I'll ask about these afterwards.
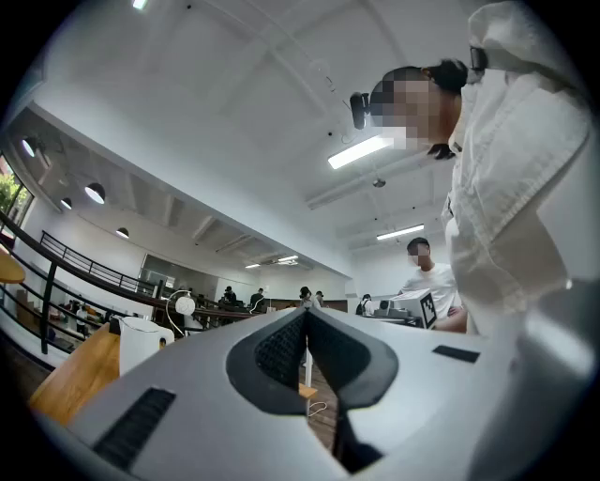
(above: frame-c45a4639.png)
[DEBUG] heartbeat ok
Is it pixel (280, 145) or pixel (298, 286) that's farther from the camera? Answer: pixel (298, 286)
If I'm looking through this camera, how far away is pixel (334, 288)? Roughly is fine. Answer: 4.9 metres
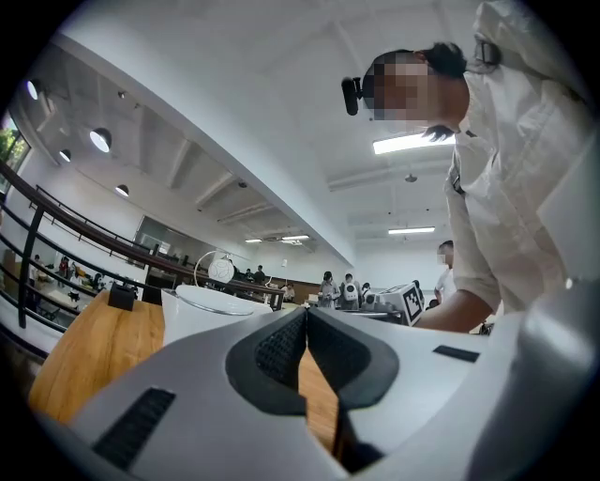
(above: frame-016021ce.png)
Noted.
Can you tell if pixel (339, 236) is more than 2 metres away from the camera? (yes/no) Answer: yes
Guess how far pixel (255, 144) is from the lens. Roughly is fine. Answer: 1.6 metres
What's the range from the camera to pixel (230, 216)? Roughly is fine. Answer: 5.6 metres
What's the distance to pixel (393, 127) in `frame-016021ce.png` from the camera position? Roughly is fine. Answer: 1.5 metres
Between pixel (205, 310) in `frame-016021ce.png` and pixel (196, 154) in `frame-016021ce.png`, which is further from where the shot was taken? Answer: pixel (196, 154) in `frame-016021ce.png`
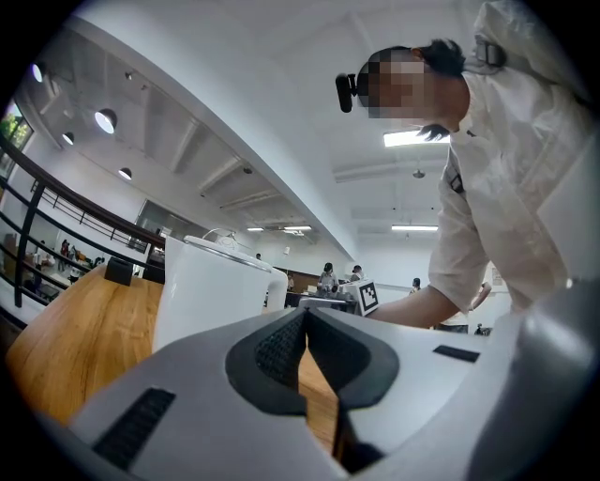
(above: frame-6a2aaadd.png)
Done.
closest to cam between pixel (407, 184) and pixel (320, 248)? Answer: pixel (407, 184)
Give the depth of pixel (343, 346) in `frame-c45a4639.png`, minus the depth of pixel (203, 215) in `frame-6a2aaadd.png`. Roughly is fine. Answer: -5.3 metres
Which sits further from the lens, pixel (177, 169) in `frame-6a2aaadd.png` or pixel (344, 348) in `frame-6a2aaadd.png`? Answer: pixel (177, 169) in `frame-6a2aaadd.png`
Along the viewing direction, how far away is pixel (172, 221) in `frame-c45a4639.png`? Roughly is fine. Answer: 4.5 metres
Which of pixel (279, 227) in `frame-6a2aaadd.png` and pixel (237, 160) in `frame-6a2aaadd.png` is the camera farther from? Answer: pixel (279, 227) in `frame-6a2aaadd.png`
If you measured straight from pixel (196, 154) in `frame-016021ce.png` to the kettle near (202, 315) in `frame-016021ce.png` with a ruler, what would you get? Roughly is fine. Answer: 4.6 metres
